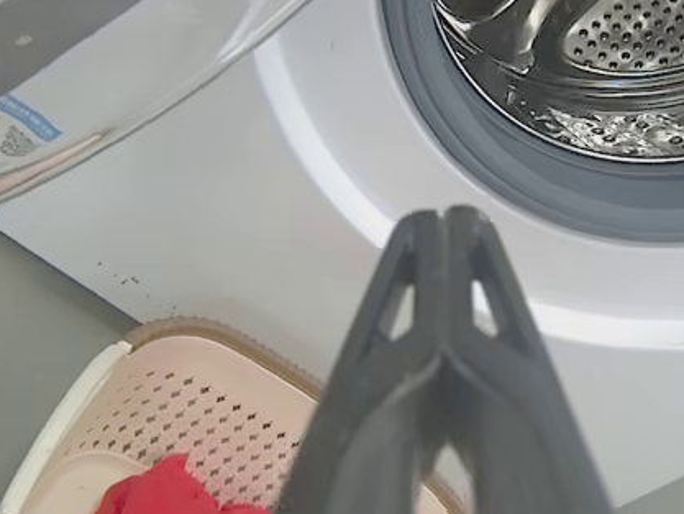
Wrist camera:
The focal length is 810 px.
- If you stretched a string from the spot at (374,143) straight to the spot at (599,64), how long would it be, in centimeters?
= 41.8
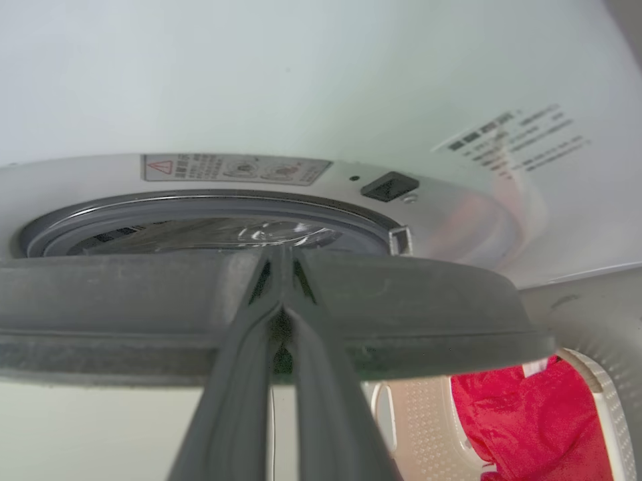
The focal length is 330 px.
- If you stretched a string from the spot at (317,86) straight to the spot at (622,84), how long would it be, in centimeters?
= 9.6
